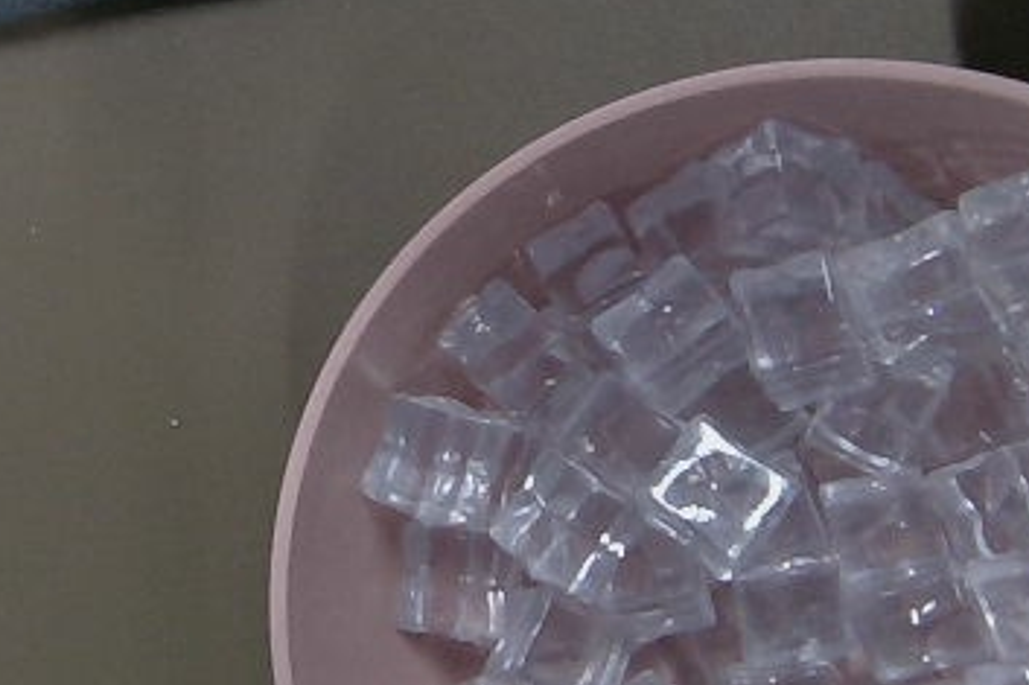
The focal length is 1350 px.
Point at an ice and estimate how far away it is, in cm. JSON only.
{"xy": [447, 462], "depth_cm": 28.4}
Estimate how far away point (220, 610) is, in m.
0.36
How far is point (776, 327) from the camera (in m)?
0.27
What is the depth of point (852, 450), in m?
0.28
